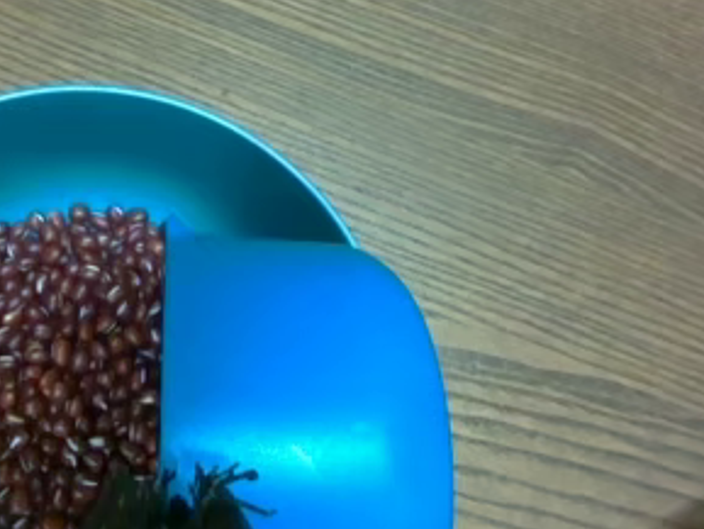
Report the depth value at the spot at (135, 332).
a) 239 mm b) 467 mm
a
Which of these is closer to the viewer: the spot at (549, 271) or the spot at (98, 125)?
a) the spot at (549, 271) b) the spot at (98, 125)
b
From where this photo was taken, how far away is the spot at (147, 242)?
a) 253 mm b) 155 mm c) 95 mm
a
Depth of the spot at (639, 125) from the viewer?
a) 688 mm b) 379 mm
b
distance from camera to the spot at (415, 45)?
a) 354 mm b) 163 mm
a
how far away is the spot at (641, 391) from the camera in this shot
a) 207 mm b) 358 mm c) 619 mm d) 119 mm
b
